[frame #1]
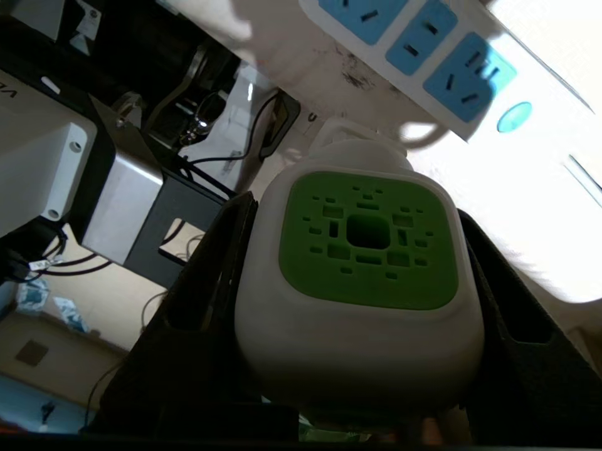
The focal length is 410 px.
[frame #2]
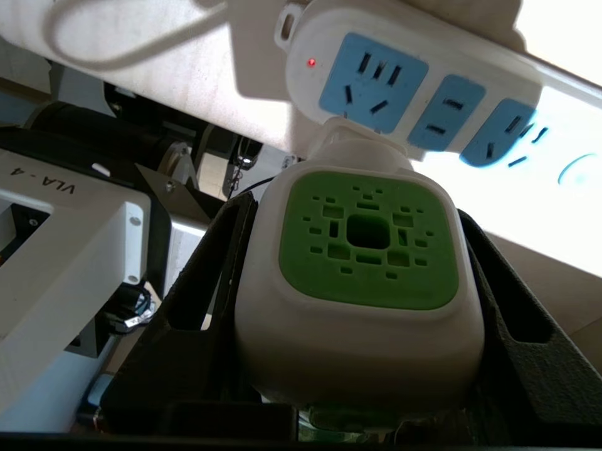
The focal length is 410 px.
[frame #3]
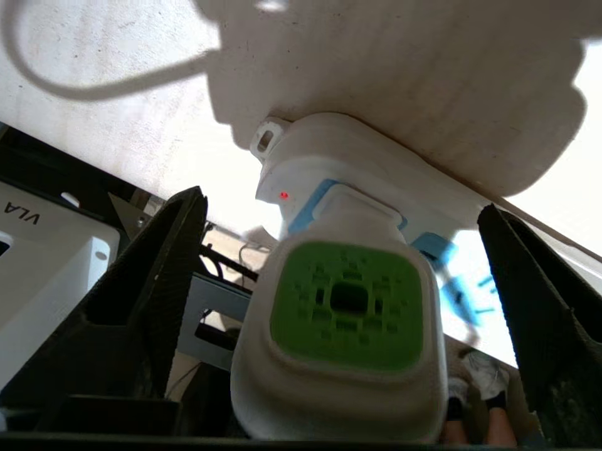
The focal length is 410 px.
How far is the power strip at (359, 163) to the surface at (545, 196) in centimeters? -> around 8.4 cm
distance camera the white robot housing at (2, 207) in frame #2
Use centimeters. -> around 39.6 cm
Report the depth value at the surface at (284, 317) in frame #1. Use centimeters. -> around 7.6 cm
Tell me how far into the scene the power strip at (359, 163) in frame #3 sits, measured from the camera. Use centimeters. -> around 14.8 cm
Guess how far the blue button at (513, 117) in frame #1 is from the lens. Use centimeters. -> around 21.5 cm
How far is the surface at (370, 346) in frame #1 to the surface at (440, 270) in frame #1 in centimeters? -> around 2.2 cm
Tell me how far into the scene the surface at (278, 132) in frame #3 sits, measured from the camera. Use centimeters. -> around 16.2 cm
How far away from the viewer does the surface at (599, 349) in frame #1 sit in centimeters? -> around 139.7 cm
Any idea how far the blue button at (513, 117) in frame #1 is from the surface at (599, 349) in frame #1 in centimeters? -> around 158.7 cm
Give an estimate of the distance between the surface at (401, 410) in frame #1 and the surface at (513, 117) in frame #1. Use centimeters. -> around 19.2 cm
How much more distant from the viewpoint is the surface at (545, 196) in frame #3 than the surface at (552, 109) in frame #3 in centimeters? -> around 2.3 cm
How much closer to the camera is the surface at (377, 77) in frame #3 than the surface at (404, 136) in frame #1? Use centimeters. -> 11.2 cm
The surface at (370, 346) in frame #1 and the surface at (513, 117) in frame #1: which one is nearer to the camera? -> the surface at (370, 346) in frame #1
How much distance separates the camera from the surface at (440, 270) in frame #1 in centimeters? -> around 8.3 cm
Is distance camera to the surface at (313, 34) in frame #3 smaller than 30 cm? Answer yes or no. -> yes
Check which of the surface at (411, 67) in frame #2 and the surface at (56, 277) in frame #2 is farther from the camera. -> the surface at (56, 277) in frame #2
